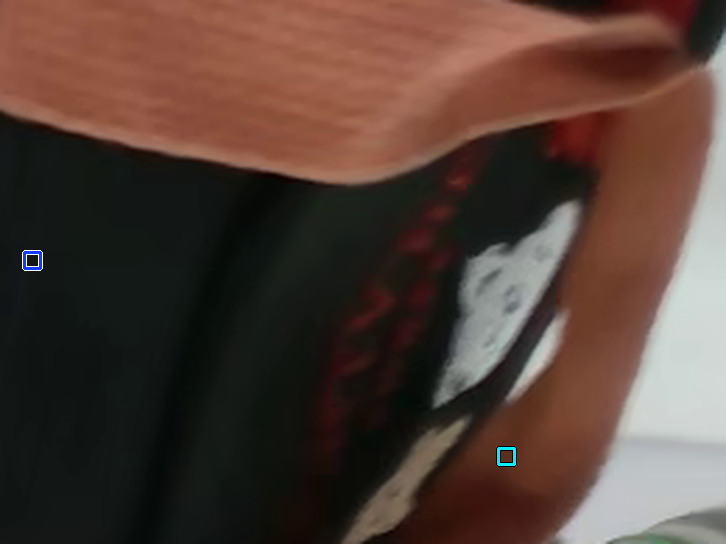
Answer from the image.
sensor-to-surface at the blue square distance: 214 millimetres
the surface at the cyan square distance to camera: 312 millimetres
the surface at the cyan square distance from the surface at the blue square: 124 millimetres
